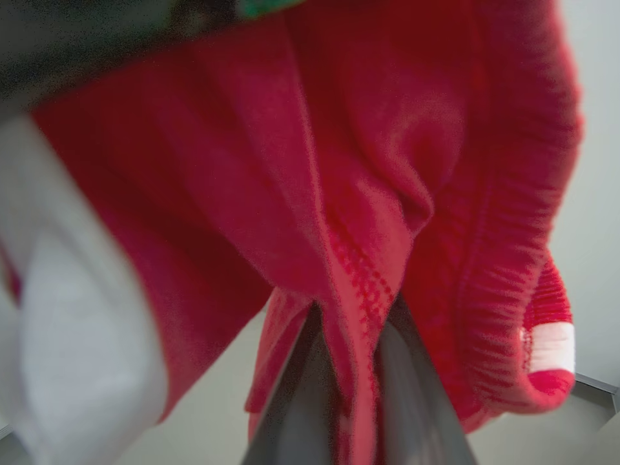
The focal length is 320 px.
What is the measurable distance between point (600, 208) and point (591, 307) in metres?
0.20

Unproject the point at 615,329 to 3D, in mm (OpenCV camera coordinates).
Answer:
(570, 182, 520)

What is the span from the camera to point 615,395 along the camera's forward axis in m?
0.55

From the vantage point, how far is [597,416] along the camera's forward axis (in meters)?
0.57

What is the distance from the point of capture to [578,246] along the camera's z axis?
51.1 centimetres

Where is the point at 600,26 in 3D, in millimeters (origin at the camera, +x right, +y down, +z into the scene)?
(415, -297, 393)

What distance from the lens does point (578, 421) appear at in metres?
0.57

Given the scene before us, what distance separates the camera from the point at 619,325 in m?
0.52

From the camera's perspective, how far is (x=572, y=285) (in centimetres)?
53.8

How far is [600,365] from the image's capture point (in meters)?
0.56

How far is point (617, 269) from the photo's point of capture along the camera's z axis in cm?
48.8

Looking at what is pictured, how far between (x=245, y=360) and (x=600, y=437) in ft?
2.14

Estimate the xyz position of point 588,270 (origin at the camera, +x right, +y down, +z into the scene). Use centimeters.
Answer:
(50.4, 7.0, 51.5)

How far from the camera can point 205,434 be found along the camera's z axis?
60.2cm
